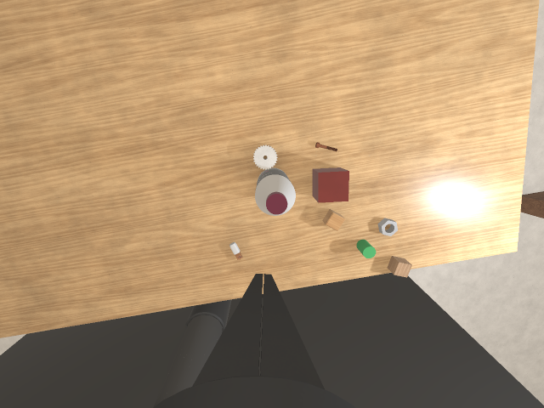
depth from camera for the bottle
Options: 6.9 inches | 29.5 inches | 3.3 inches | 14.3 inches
14.3 inches
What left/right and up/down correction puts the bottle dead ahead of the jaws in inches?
right by 0.5 inches, then up by 0.0 inches
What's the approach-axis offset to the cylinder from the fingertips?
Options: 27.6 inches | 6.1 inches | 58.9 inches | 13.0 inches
13.0 inches
